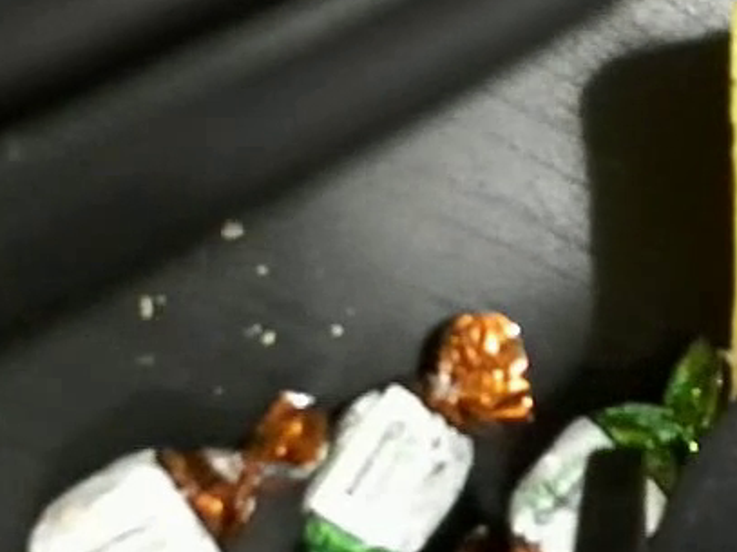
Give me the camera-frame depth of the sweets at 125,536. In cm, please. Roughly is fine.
20 cm
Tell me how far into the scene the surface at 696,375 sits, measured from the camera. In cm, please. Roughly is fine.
21 cm
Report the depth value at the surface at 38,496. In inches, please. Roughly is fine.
8 in
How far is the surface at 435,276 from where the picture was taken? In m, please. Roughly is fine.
0.21 m
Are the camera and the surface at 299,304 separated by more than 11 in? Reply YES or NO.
NO
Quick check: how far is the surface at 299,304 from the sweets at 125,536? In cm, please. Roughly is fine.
4 cm
